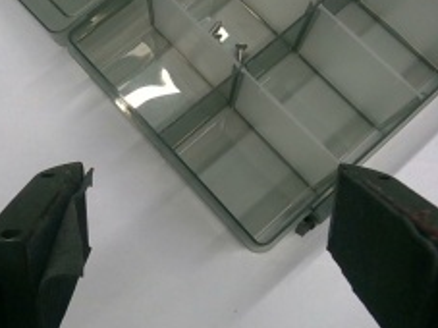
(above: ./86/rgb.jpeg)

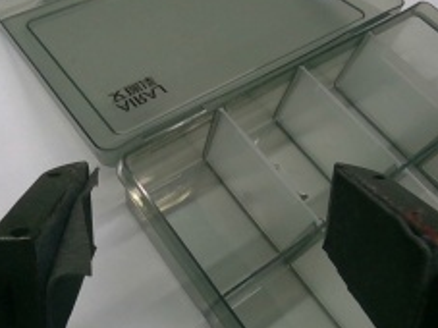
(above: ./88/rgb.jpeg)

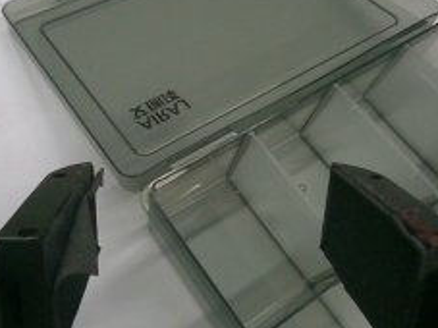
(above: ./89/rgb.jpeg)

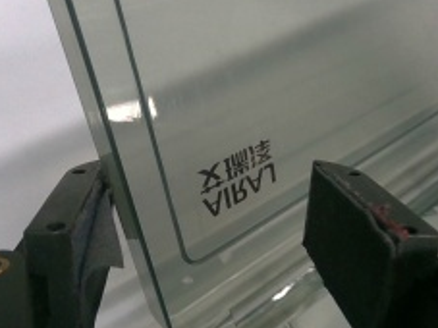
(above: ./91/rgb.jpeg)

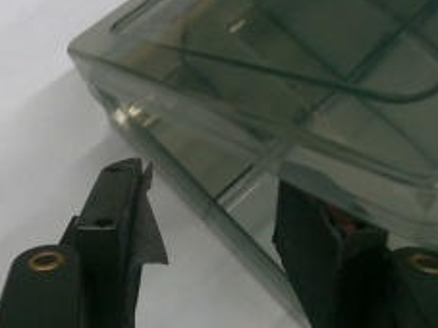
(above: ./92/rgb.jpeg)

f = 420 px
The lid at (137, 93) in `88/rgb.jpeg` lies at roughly 0.203 meters from the camera.
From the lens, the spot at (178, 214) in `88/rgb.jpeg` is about 0.195 meters away.
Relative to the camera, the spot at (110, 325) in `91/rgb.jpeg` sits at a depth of 0.135 meters.
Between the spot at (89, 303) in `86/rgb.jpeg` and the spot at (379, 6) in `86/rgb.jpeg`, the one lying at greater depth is the spot at (379, 6) in `86/rgb.jpeg`.
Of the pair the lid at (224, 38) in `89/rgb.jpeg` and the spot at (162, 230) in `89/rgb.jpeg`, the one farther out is the lid at (224, 38) in `89/rgb.jpeg`.
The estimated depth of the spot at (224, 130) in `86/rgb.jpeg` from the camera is 0.223 meters.
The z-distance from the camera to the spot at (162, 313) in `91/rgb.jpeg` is 0.134 meters.
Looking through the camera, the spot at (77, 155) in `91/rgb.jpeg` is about 0.148 meters away.
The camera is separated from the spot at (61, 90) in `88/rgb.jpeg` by 0.203 meters.
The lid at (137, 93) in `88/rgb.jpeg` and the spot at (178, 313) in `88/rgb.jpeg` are 0.105 meters apart.
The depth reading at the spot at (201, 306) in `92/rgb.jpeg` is 0.164 meters.
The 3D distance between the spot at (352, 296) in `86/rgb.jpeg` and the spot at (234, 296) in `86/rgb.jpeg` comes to 0.057 meters.
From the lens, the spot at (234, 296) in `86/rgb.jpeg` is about 0.202 meters away.
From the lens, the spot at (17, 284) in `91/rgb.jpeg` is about 0.059 meters away.
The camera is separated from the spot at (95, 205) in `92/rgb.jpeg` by 0.082 meters.
